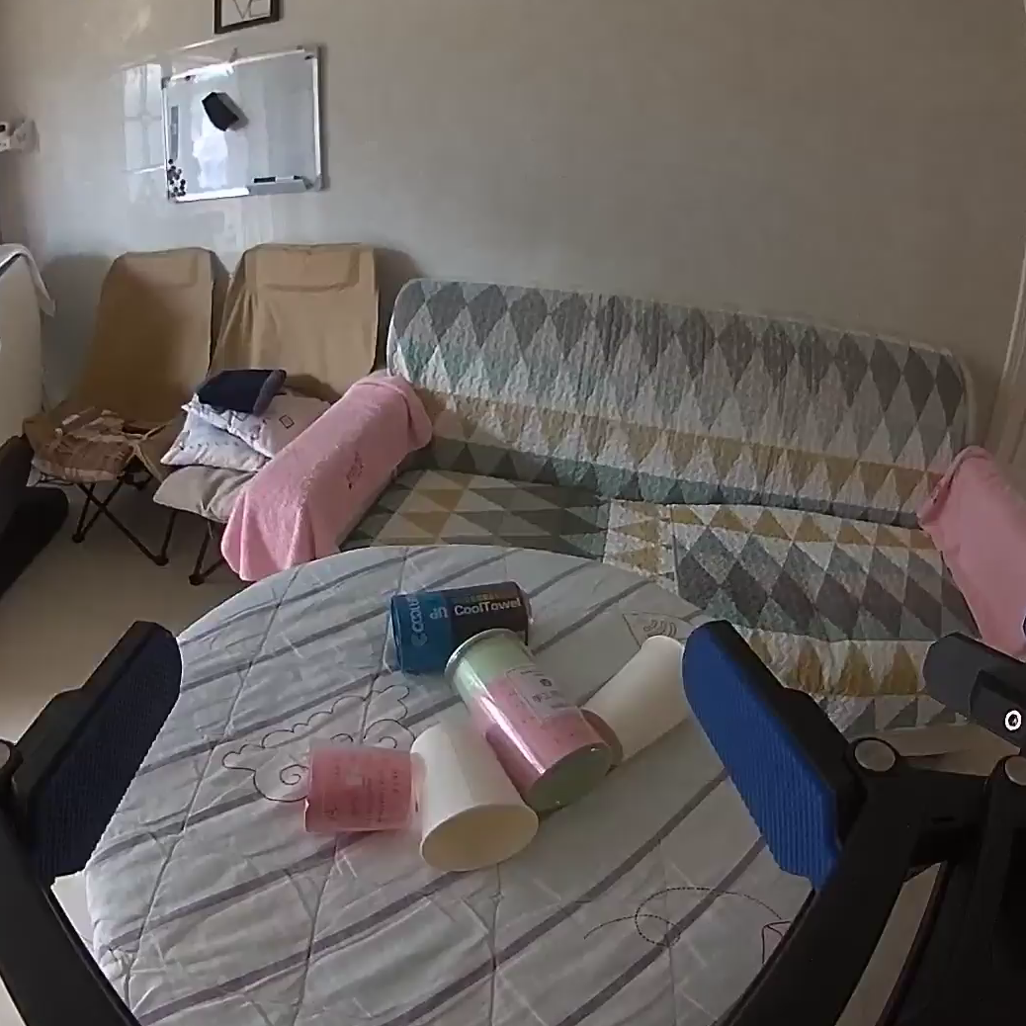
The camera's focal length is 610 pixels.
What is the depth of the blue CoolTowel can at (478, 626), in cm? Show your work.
Real size ~ 11.3 cm
Edge pixels: (392, 636), (527, 621)
Size in the image = sqrt((527 - 392)**2 + (636 - 621)**2) = 136 px
Distance from the camera = focal length * real size / size in the image = 610 * 11.3 / 136 = 50.7 cm
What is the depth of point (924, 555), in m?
1.089
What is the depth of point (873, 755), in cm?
6.2
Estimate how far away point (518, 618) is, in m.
0.488
